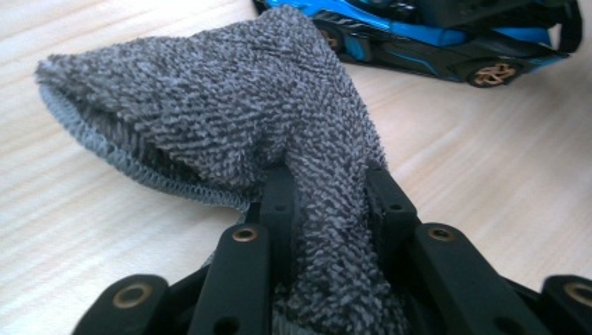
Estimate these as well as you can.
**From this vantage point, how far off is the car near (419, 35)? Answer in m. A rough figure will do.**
0.13 metres

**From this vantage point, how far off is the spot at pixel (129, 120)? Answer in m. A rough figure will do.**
0.07 metres

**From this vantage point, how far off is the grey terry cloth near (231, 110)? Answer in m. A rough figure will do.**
0.08 metres

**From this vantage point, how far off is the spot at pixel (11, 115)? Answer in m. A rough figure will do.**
0.12 metres

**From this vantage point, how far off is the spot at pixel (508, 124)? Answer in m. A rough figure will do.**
0.15 metres

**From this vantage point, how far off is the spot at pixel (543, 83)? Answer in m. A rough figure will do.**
0.17 metres

